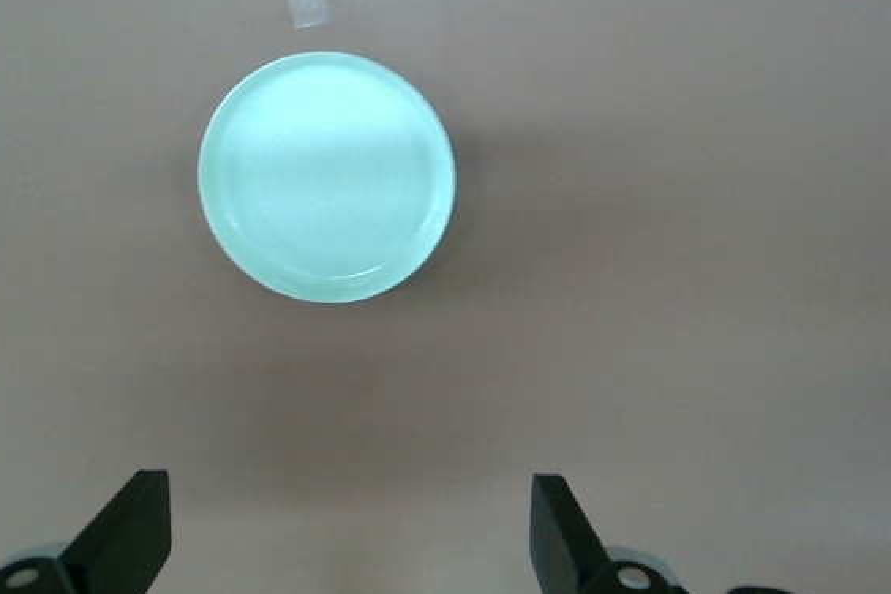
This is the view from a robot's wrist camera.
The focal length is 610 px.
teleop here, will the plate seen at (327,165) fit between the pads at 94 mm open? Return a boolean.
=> False
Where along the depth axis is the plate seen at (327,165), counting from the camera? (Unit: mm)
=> Around 456 mm.
